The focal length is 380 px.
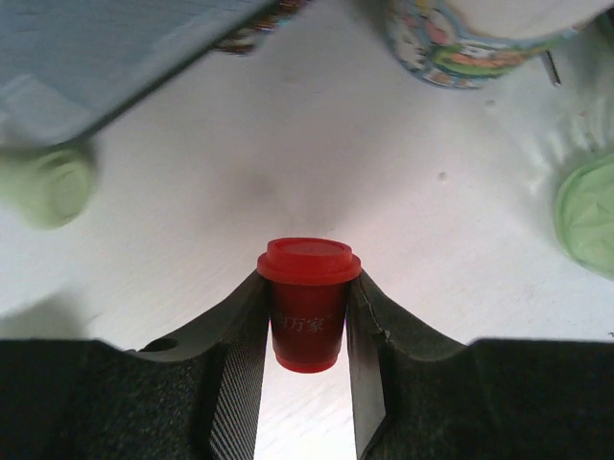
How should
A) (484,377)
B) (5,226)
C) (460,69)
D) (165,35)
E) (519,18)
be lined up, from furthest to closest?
(5,226) > (460,69) > (165,35) > (519,18) > (484,377)

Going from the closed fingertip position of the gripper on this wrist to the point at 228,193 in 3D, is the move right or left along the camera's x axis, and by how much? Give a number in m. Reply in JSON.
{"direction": "left", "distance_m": 0.035}

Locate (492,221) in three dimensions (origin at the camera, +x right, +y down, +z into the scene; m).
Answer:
(0.095, -0.005, 0.196)

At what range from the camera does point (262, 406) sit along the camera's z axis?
7.59 inches

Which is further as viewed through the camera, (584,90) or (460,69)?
(584,90)

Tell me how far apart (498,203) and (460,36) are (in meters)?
0.092

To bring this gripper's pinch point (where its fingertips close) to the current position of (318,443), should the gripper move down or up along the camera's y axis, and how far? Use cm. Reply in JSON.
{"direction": "down", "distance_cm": 9.1}

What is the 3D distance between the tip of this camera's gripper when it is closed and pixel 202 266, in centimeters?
6.3

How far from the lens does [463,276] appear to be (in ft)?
0.643

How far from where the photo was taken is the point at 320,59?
0.190 m

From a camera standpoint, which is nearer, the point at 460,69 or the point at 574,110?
the point at 460,69

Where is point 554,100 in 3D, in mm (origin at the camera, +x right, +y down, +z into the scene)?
(129, -69, 195)

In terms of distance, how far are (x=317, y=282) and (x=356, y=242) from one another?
77 millimetres

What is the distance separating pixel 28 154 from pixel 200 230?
79 mm

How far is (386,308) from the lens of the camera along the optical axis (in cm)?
9.9

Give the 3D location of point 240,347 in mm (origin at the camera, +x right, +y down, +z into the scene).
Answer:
(-17, 28, 90)

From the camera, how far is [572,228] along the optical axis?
185 mm

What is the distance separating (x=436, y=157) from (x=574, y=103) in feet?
0.260

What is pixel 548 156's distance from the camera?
196 millimetres

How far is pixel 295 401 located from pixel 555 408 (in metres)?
0.180

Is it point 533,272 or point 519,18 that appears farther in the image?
point 533,272

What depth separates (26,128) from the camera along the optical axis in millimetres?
138

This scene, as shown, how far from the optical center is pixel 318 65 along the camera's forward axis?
0.622 feet

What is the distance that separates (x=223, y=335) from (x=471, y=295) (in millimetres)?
155

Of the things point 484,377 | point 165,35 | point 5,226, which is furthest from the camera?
point 5,226

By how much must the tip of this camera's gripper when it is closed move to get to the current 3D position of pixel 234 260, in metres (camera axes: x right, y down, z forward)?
(-0.032, -0.004, 0.041)

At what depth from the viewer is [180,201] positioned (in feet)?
0.617
